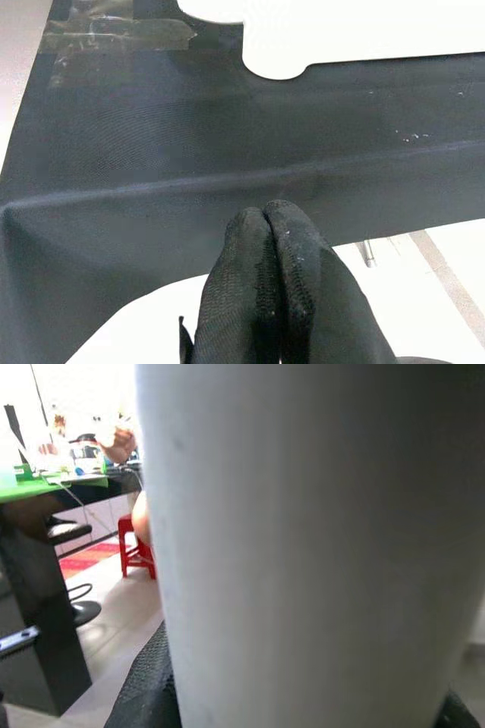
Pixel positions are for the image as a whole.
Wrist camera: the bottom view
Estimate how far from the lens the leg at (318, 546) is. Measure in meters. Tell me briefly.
The distance from the camera to the leg at (318, 546) is 0.05 meters.
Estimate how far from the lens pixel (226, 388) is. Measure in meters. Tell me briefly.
The distance from the camera to pixel (226, 388) is 0.04 meters.
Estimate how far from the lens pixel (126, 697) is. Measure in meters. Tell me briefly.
The distance from the camera to pixel (126, 697) is 0.06 meters.
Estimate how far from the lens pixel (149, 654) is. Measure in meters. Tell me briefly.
The distance from the camera to pixel (149, 654) is 0.07 meters.
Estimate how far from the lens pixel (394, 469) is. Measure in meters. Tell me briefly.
The distance from the camera to pixel (394, 469) is 0.04 meters.
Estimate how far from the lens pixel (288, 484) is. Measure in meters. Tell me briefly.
The distance from the camera to pixel (288, 484) is 0.04 meters.
